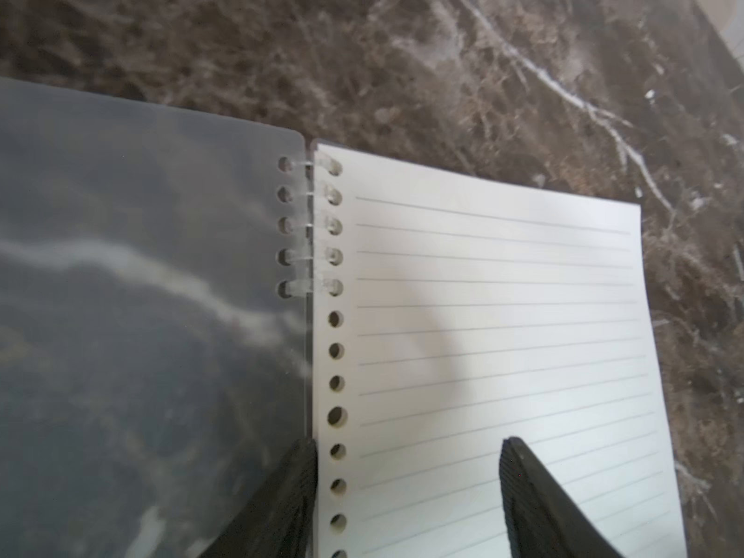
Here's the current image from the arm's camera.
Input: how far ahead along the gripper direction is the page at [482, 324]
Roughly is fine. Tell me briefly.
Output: About 45 mm.
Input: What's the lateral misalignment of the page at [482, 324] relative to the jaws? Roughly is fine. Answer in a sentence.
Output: I'd say 32 mm to the right.
